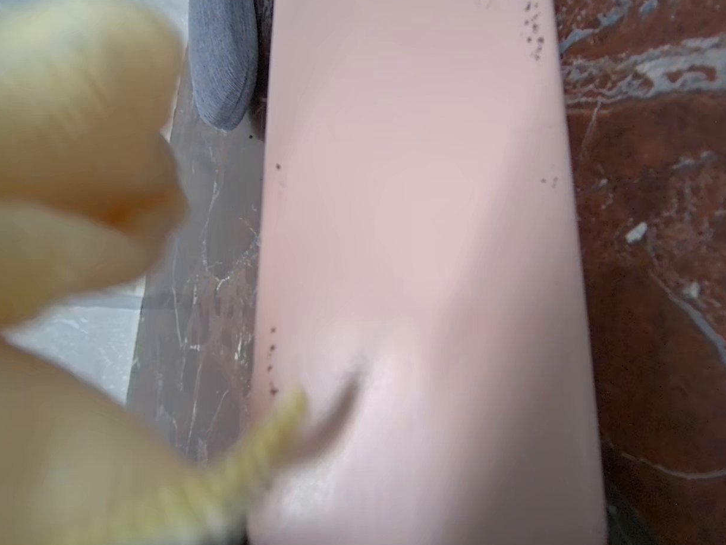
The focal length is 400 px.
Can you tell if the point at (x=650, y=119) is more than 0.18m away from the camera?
Nope
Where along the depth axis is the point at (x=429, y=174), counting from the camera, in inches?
3.3in, roughly.
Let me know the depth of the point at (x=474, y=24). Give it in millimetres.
About 87mm from the camera.
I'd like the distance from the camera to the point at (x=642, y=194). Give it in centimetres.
Somewhere near 8.6cm.
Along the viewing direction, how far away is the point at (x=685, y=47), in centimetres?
I'd say 8.1cm.
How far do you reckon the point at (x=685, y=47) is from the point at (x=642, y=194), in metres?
0.033m
